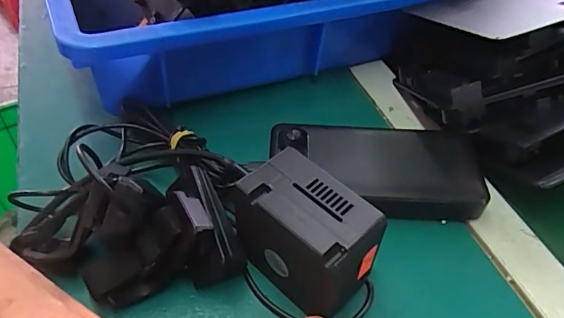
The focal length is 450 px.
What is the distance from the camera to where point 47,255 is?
0.27m

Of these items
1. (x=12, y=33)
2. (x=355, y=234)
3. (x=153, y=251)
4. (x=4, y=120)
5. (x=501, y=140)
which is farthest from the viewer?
(x=12, y=33)

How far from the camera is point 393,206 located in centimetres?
31.5

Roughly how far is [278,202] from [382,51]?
26.8 cm

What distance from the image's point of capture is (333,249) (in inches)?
8.84

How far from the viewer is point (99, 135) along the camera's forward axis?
34.5cm

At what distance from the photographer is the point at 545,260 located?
306mm

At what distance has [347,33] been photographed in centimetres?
40.6

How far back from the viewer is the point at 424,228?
0.32 m

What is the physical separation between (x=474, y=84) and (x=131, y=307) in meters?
0.28

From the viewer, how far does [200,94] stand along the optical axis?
0.39 meters

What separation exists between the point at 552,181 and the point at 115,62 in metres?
0.32

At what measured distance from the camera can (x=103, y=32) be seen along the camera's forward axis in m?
0.31

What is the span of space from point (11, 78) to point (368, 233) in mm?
1860

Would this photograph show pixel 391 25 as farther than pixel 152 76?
Yes

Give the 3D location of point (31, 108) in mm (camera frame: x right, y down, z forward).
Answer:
(-217, -43, 395)

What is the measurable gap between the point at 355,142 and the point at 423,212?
7.2 cm

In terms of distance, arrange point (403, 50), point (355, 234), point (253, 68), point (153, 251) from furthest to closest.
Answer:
point (403, 50), point (253, 68), point (153, 251), point (355, 234)

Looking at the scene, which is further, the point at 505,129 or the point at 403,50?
the point at 403,50

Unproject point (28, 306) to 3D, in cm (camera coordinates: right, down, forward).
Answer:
(-12.1, 7.1, 21.6)

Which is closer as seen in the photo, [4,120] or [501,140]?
[501,140]

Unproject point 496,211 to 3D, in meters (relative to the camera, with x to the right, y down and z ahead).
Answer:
(0.157, 0.038, 0.330)

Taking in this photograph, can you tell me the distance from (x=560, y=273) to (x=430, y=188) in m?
0.10
